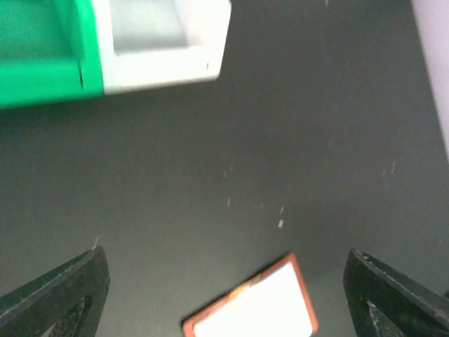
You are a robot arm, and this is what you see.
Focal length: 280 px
<question>Find the bright green plastic bin @ (x=49, y=45) in the image. Is the white bin @ (x=156, y=42) to the right or left of it?
a: right b: left</question>
<answer>a: right</answer>
<question>After a forward step of 40 centimeters, would the gripper's fingertips sit short of the bright green plastic bin @ (x=49, y=45)?
a: Yes b: No</question>
<answer>b: No</answer>
<question>As seen in this image, should the gripper go up or down to move away from the bright green plastic bin @ (x=49, y=45)?
a: down b: up</question>
<answer>a: down</answer>
